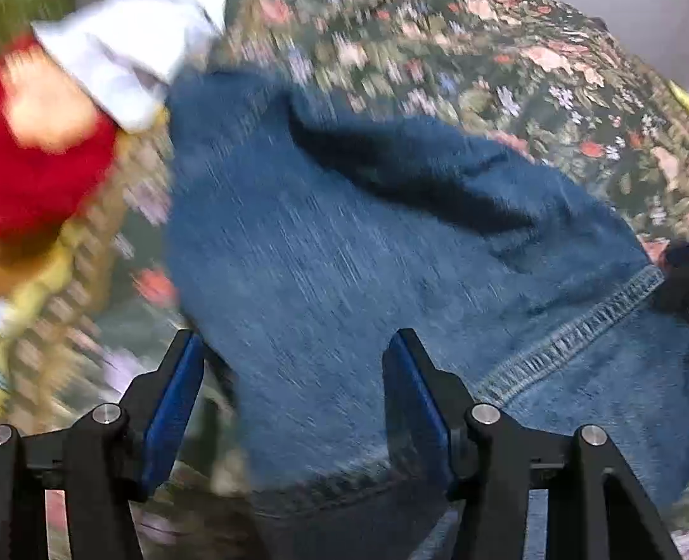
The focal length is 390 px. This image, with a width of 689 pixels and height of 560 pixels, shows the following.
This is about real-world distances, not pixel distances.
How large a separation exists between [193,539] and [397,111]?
35.2cm

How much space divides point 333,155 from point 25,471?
0.17 meters

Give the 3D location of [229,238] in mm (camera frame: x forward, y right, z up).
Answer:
(159, -48, 17)

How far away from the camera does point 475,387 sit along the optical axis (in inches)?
5.29

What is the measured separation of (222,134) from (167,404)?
147 mm

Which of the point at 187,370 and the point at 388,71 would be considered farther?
the point at 388,71

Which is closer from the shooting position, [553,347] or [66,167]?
[553,347]

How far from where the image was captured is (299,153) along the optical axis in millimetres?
179

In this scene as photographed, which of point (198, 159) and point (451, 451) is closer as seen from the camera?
point (451, 451)

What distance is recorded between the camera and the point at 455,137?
0.17 m

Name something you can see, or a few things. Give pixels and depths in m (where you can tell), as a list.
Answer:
- red plush toy (11,161): 0.248 m
- white cloth (144,47): 0.357 m
- dark floral bedspread (518,40)

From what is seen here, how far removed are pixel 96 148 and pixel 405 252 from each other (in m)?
0.33

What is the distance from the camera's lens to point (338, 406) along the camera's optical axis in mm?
126

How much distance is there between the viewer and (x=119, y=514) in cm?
4.8

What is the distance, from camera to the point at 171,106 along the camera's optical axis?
0.20 m

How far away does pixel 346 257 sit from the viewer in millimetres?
155

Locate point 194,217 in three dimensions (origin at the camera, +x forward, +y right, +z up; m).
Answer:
(0.166, -0.068, 0.028)

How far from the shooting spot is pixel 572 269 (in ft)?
0.55
